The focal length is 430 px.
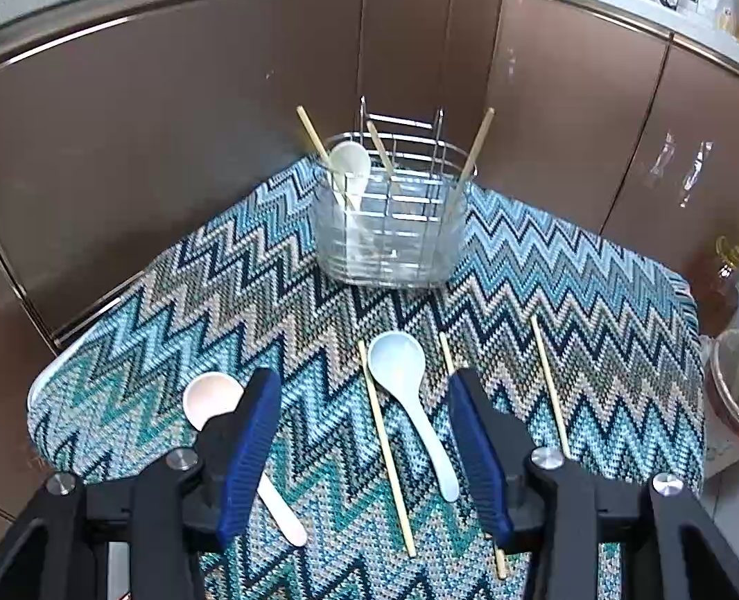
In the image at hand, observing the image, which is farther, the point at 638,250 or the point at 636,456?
the point at 638,250

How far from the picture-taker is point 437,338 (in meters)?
0.397

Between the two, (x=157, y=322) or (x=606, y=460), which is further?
(x=157, y=322)

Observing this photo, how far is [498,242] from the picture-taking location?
0.504 meters

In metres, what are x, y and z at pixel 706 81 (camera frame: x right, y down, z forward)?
(0.809, -0.496, 0.669)

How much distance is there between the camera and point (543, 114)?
101.7 cm

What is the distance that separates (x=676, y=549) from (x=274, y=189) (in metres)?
0.561

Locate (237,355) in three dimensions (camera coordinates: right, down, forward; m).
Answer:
(-0.117, 0.051, 0.365)

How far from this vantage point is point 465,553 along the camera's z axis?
25.9 centimetres

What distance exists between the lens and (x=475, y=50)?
895mm

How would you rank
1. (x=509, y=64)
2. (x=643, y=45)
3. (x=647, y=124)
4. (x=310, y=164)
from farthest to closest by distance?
(x=509, y=64), (x=647, y=124), (x=643, y=45), (x=310, y=164)

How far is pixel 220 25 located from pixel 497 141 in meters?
0.976

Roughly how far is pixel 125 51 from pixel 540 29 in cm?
99.7

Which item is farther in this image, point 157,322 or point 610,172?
point 610,172

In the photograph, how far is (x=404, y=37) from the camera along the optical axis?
0.650 meters

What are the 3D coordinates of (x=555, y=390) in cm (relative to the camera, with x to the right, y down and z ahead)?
(17.1, 8.6, 36.0)

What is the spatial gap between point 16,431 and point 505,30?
1330mm

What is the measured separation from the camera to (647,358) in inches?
15.15

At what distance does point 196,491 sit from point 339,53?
62.2 cm

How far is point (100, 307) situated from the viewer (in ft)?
1.440

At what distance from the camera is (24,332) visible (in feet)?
1.165

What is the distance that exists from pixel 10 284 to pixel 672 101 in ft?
4.220

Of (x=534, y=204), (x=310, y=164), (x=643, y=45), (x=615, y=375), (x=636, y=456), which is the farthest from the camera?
(x=534, y=204)
